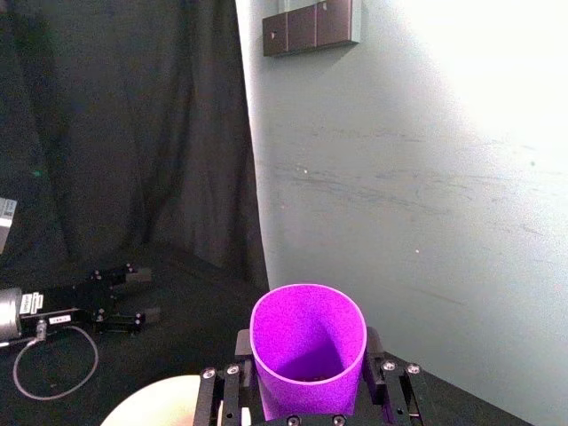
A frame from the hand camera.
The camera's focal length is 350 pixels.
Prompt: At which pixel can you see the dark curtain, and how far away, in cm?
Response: <116, 133>, 82.0 cm

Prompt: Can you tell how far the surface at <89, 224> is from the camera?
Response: 83.0 cm

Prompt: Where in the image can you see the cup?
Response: <306, 341>

